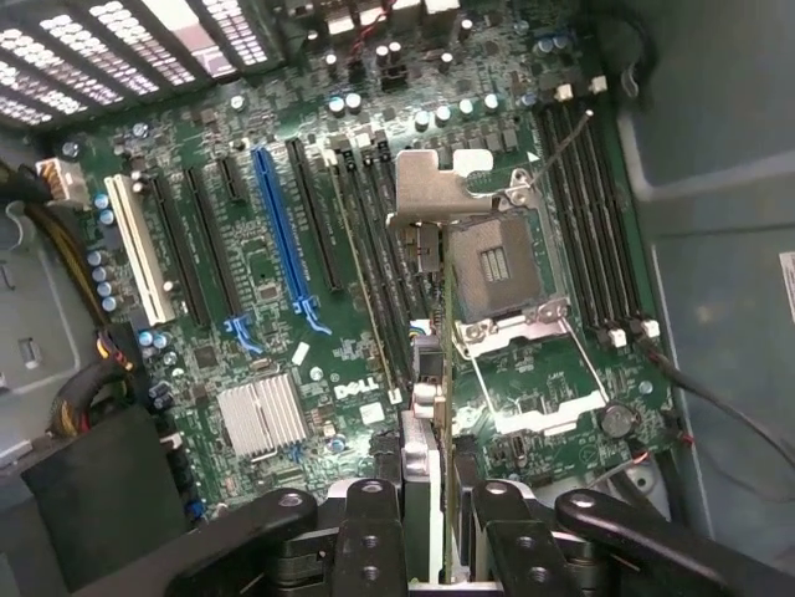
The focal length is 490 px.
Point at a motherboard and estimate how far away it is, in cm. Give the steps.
Position in the image: (288, 307)
Opposite edges: (104, 309), (631, 203)
Apparent size = sqrt((631 - 104)^2 + (309 - 203)^2) = 538 px
Actual size ≈ 31.7 cm
Distance = focal length * actual size / apparent size = 490 * 31.7 / 538 = 28.9 cm
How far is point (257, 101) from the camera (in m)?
0.28
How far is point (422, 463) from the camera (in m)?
0.13
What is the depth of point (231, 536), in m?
0.09
